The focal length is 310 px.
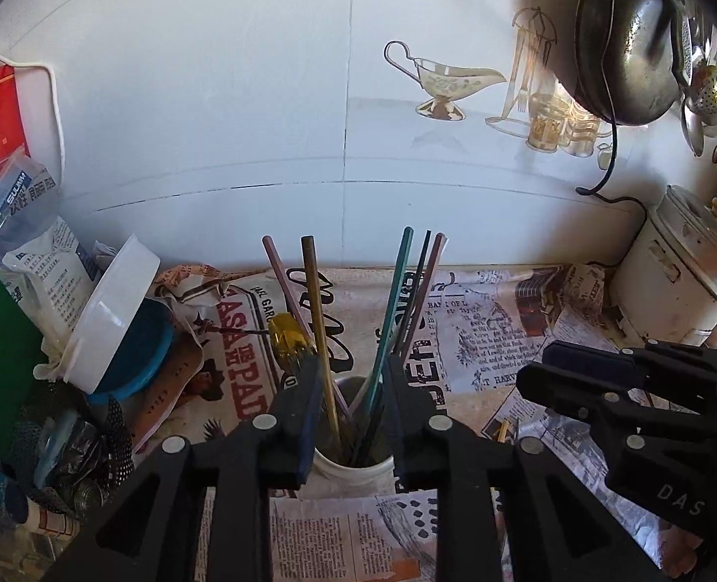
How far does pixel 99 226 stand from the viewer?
11.63 inches

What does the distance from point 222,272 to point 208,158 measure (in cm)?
14.9

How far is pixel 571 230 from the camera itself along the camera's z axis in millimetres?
404

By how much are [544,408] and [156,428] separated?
464 mm

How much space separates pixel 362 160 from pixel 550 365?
27.1 centimetres

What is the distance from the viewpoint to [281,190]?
31.9cm

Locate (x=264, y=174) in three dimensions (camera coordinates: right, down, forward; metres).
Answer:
(-0.102, -0.126, 0.302)

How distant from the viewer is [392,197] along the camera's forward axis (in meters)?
0.343

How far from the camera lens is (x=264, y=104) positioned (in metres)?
0.246

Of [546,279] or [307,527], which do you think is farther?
[546,279]

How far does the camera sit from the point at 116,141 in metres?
0.229

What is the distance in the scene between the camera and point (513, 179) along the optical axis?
1.101 ft

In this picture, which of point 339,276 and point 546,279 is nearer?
point 339,276

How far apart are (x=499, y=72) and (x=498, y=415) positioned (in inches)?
15.36

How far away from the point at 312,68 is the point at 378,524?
0.439 metres

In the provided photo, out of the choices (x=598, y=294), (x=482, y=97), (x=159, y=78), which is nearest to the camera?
(x=159, y=78)

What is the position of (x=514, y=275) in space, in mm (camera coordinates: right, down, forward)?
(239, -24, 422)

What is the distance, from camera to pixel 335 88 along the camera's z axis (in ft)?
0.803

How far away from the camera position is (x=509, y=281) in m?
0.446

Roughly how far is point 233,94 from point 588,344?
0.592m

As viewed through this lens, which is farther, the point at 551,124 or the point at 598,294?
the point at 598,294

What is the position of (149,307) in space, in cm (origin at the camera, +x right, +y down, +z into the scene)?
(-24.2, 2.0, 29.4)

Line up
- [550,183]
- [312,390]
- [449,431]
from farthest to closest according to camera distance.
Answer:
[550,183]
[312,390]
[449,431]
